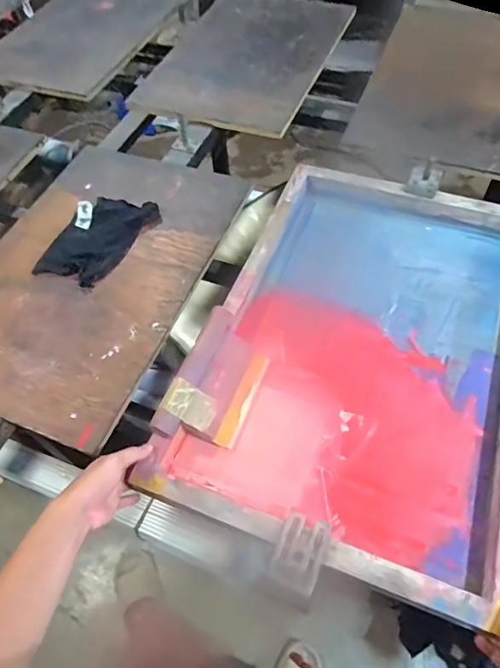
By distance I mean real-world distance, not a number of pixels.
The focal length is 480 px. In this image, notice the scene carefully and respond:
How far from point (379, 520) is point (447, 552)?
0.274 ft

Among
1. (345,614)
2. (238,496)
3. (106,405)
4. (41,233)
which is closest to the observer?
(238,496)

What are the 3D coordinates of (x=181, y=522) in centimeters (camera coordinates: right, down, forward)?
(-21.1, 57.6, 145.1)

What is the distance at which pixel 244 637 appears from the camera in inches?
53.46

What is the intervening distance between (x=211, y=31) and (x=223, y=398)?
1.147 meters

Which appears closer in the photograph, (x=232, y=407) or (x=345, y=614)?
(x=232, y=407)

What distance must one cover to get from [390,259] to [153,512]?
1.060m

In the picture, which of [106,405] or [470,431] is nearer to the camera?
[470,431]

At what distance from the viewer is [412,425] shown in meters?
0.659

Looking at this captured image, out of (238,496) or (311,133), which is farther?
(311,133)

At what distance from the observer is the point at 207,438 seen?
63.1 centimetres

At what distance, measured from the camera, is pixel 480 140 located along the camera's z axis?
1012mm

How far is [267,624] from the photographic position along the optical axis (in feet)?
4.441

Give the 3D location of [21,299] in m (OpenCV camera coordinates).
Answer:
(-0.400, -0.060, 0.836)

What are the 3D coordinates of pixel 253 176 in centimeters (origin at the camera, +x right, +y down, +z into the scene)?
(1.6, -75.2, 228.8)

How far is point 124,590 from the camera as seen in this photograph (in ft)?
4.651

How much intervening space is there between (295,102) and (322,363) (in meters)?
0.718

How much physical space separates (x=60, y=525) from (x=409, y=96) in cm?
108.7

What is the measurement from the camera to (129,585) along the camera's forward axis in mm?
1422

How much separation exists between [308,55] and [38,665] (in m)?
1.797

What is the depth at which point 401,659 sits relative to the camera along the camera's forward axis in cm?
122.9

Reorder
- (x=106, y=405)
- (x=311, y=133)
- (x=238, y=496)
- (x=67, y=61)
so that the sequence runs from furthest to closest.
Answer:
(x=311, y=133), (x=67, y=61), (x=106, y=405), (x=238, y=496)

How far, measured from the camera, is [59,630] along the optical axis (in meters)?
1.350
